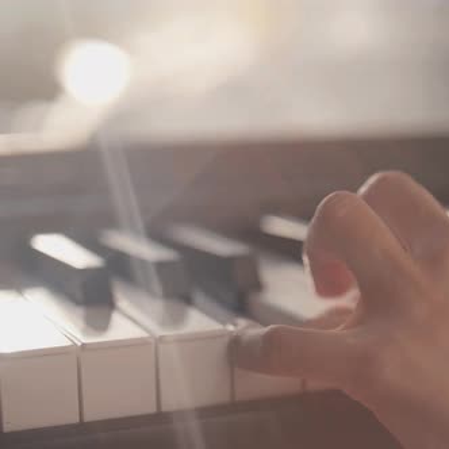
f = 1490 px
the white piano key seen at column 104, row 356 measured width (cm): 2
the white piano key seen at column 104, row 356 z distance from camera (cm): 45
